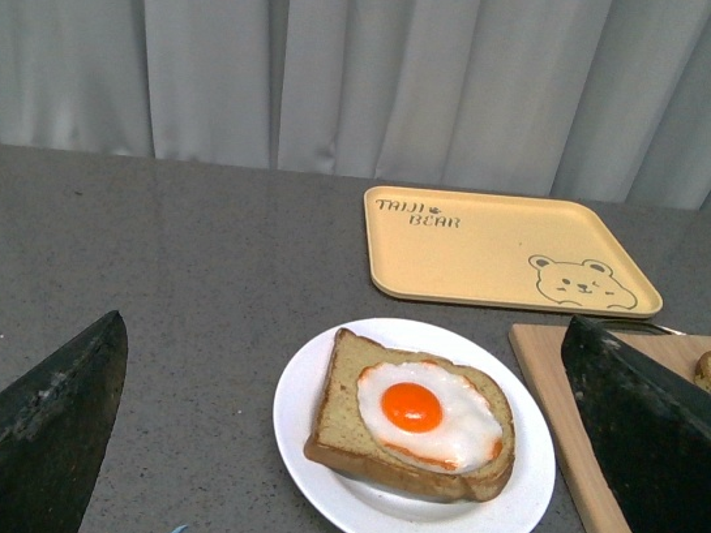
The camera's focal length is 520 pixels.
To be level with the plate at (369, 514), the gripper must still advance 11.6 cm.
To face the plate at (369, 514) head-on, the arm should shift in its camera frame down.
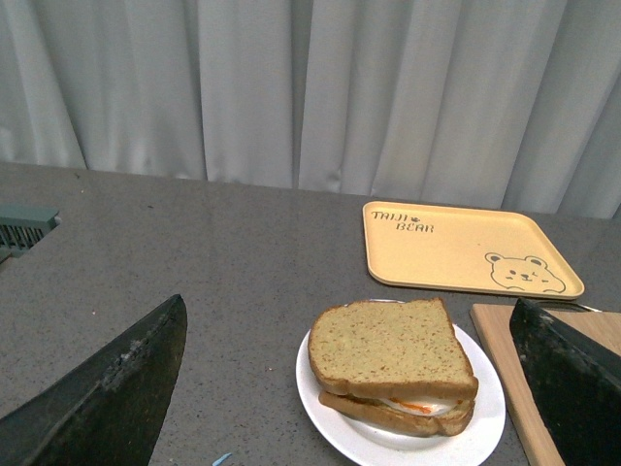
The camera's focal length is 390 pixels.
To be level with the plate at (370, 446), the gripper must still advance 11.5 cm.
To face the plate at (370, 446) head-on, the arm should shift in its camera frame down.
